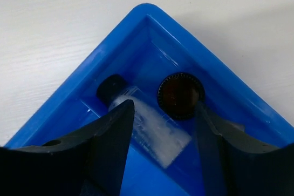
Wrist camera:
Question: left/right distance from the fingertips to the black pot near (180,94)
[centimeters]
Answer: right by 1.3 centimetres

